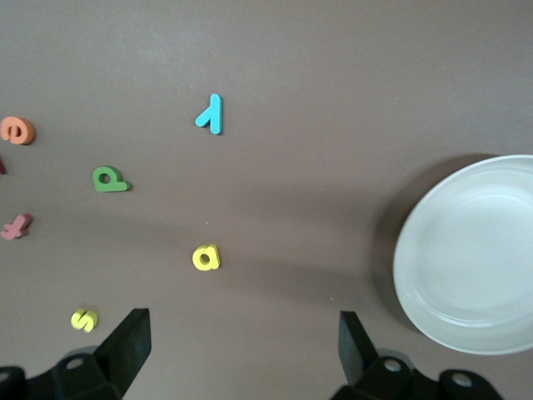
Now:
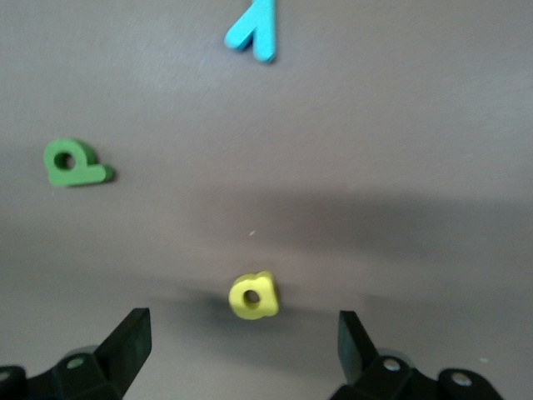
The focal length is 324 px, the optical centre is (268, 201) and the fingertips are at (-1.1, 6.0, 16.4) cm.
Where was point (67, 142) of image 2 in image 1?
[106, 167]
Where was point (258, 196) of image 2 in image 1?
[211, 203]
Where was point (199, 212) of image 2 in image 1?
[178, 210]
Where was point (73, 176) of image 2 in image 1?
[109, 186]
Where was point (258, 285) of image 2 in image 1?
[209, 252]
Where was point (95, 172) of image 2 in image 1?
[121, 185]
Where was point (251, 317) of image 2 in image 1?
[203, 269]
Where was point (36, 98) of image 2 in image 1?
[89, 143]
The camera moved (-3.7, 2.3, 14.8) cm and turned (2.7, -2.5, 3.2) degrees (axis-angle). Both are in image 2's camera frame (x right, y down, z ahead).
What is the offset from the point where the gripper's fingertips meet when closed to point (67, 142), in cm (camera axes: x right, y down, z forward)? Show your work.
In image 1: (106, 167)
Lens distortion: small
Corrected for the turn = (106, 167) rotated by (-2.7, 2.5, -3.2) degrees = (123, 191)
Disparity in x = 123 - 67 = 56 px
Pixels from centre = 123 - 268 = -145 px
Depth = (focal length * move right - pixels from centre * move ahead) / disparity = (324 * (-3.7) - (-145) * 14.8) / 56 = (-1198.8 - (-2146)) / 56 = 947.2 / 56 = 16.9 cm
Right of the camera ~ -10.6 cm
Down from the camera ~ -3.2 cm
Offset = (right, down, depth) - fingertips = (-10.6, -3.2, 16.9) - (-1.1, 6.0, 16.4) = (-9.5, -9.2, 0.5) cm
Is that point where the fingertips would close? no
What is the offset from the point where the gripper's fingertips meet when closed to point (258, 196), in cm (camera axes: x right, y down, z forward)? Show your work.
In image 1: (211, 203)
Lens distortion: small
Corrected for the turn = (211, 203) rotated by (-2.7, 2.5, -3.2) degrees = (226, 221)
Disparity in x = 226 - 258 = -32 px
Pixels from centre = 226 - 268 = -42 px
Depth = (focal length * move right - pixels from centre * move ahead) / disparity = (324 * (-3.7) - (-42) * 14.8) / (-32) = (-1198.8 - (-621.6)) / (-32) = -577.2 / (-32) = 18.0 cm
Right of the camera = (x - centre x) * depth / focal length = (258 - 268) * 18.0 / 324 = -0.6 cm
Down from the camera = (y - centre y) * depth / focal length = (196 - 201) * 18.0 / 324 = -0.3 cm
Offset = (right, down, depth) - fingertips = (-0.6, -0.3, 18.0) - (-1.1, 6.0, 16.4) = (0.5, -6.3, 1.6) cm
Is that point where the fingertips would close? no
